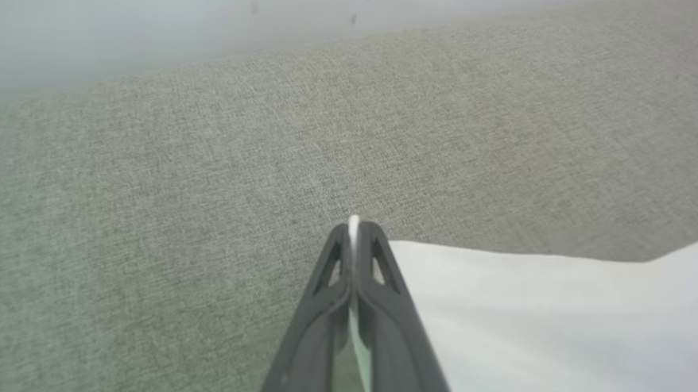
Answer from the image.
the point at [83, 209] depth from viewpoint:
12.7 cm
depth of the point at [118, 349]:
10.2 cm
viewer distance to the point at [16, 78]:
27.4 cm
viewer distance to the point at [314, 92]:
18.0 cm
